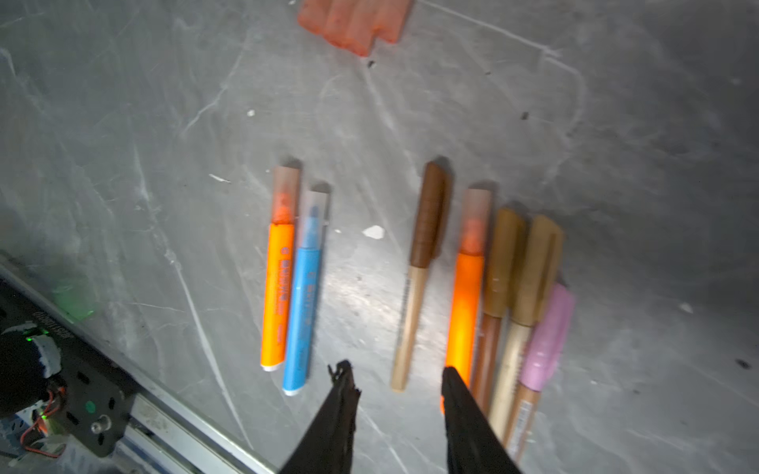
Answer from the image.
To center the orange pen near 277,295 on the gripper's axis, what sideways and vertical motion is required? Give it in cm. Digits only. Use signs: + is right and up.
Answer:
-7.8, -2.9
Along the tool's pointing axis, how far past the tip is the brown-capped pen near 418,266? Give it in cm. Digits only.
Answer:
7.2
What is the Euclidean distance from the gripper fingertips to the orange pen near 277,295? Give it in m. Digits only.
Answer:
0.115
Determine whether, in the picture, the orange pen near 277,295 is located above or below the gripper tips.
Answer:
above
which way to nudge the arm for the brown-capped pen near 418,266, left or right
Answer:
right
